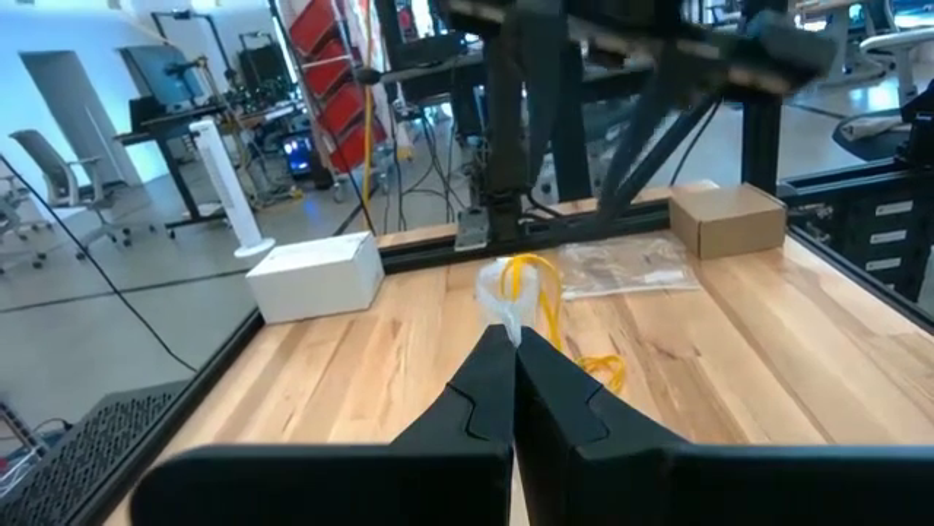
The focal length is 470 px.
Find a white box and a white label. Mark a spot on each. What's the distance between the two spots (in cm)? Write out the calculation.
White box: pixel (315, 278), depth ≈ 63.7 cm
White label: pixel (893, 235), depth ≈ 66.1 cm
Gap in the image plane ≈ 80.9 cm
Depth gap = 66.1 - 63.7 = 2.4 cm
Total distance = sqrt(gap in the image plane^2 + depth gap^2) = sqrt(80.9^2 + 2.4^2) = 80.9 cm
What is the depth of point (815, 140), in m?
2.828
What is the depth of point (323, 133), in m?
3.627
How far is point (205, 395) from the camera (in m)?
0.548
